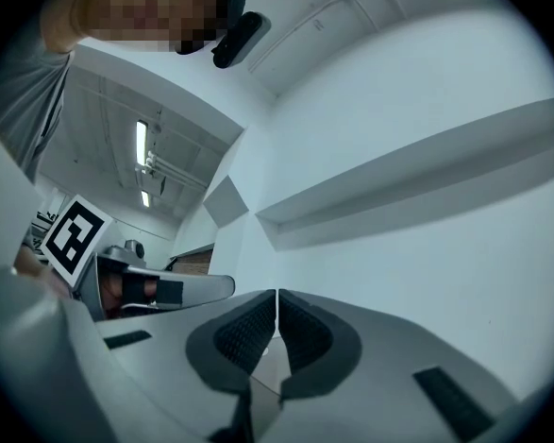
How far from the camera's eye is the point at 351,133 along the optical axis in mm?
382

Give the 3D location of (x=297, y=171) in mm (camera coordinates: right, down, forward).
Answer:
(79, -191, 521)

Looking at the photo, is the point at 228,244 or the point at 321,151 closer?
the point at 321,151

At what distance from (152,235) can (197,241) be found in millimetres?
4415

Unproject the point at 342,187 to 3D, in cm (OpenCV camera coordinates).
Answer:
(20.5, -10.8, 41.9)

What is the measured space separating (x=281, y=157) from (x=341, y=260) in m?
0.531

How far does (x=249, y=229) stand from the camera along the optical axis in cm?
61.6

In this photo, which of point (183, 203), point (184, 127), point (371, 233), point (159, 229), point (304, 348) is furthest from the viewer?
point (159, 229)

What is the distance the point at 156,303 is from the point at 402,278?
0.476 meters

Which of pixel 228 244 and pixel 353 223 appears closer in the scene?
pixel 353 223

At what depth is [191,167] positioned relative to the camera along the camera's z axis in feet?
8.330

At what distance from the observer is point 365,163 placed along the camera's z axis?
0.320m

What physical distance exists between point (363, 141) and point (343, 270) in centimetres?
39.6

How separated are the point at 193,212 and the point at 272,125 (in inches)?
103.02

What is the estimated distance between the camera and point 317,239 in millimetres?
534

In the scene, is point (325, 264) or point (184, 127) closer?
point (325, 264)

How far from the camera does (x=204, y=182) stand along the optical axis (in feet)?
8.298

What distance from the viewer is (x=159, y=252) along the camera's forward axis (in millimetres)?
4207

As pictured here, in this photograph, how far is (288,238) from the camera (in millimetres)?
650

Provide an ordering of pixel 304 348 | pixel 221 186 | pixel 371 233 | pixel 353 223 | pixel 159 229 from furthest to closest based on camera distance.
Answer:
pixel 159 229
pixel 221 186
pixel 353 223
pixel 371 233
pixel 304 348

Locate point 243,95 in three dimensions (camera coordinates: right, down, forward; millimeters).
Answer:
(-286, -1059, 955)

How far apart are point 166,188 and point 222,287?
4394 millimetres

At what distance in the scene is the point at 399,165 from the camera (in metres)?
0.298
